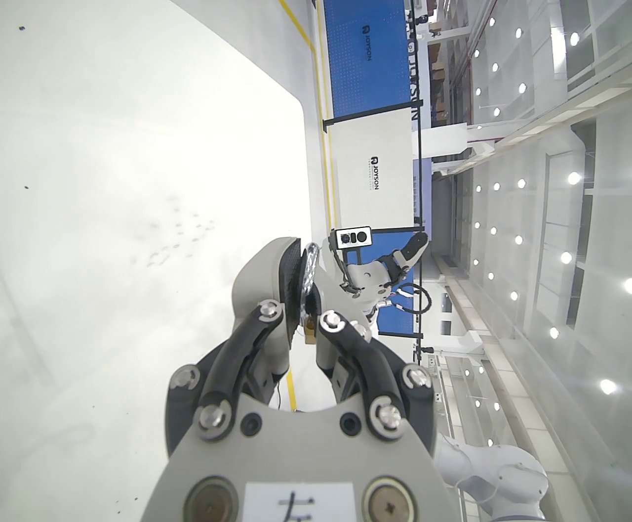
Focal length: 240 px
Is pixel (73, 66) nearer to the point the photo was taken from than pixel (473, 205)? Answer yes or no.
yes
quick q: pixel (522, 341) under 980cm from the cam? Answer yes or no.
yes
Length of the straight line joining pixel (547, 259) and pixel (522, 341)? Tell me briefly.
The distance of pixel (547, 259) from pixel (522, 341) is about 171cm.
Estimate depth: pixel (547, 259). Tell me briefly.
The scene depth at pixel (547, 259) is 410cm.
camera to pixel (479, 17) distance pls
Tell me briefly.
The distance between the lens and pixel (479, 17) is 398cm.
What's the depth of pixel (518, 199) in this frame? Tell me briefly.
The range from the camera to pixel (518, 199) is 474cm.
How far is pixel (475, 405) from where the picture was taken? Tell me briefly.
The depth of pixel (475, 405) is 492cm.
